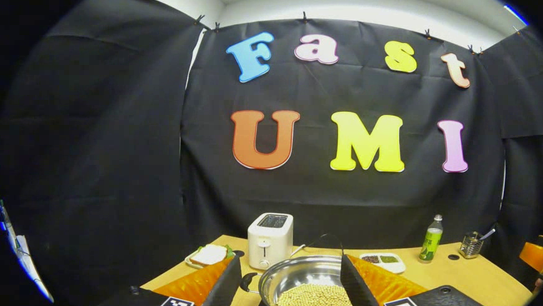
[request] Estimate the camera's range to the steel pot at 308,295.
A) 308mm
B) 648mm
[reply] A
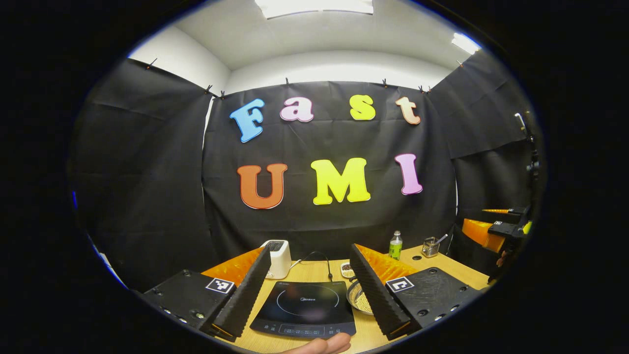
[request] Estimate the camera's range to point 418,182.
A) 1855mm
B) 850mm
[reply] B
